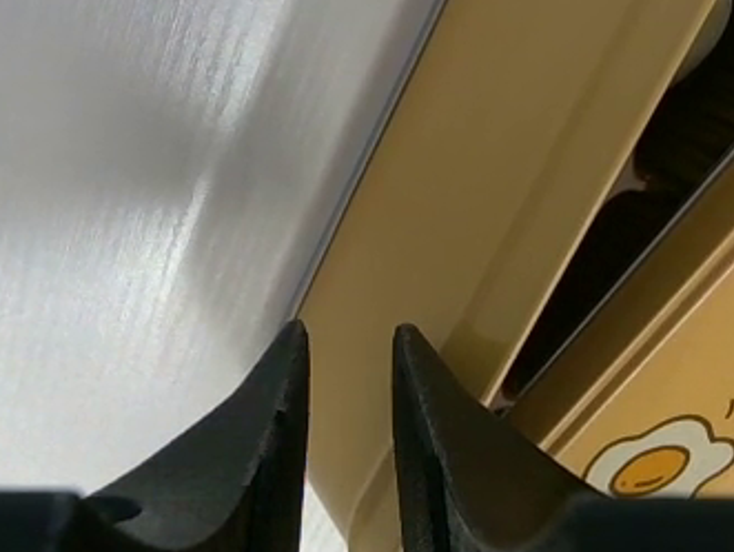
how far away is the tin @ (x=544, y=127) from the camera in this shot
5.4 in

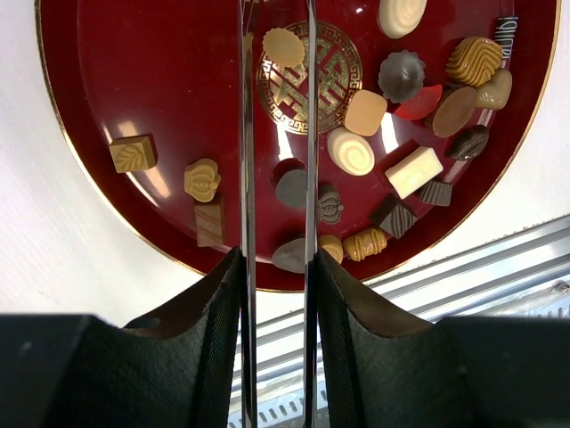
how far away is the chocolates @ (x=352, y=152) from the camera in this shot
9.3 in

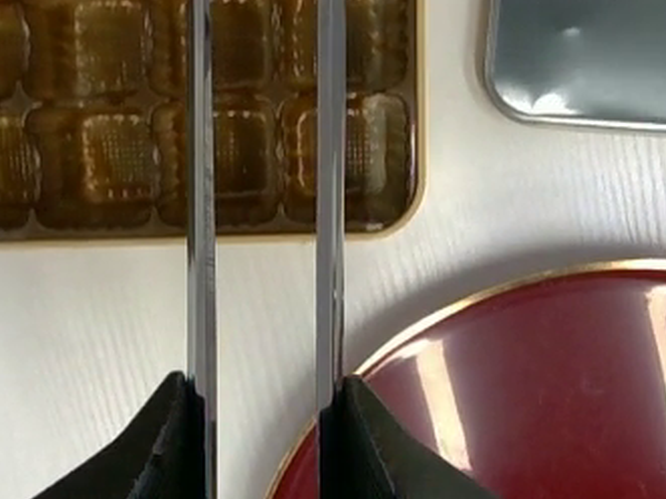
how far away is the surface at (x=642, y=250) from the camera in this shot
12.7 in

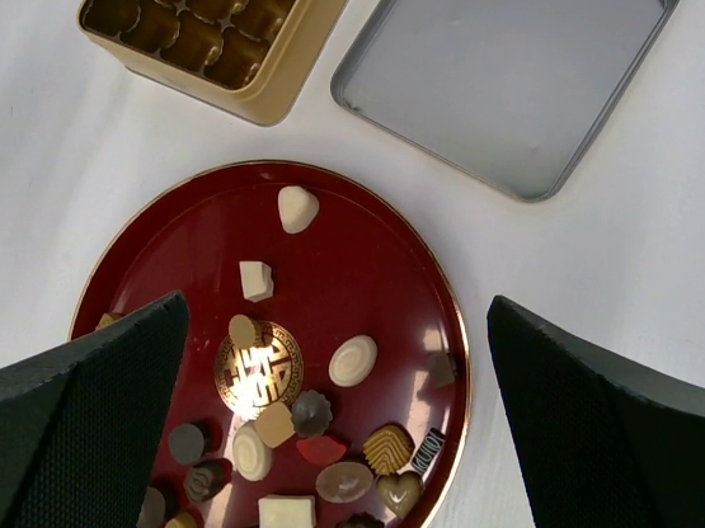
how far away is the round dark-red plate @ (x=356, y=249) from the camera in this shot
14.1 in

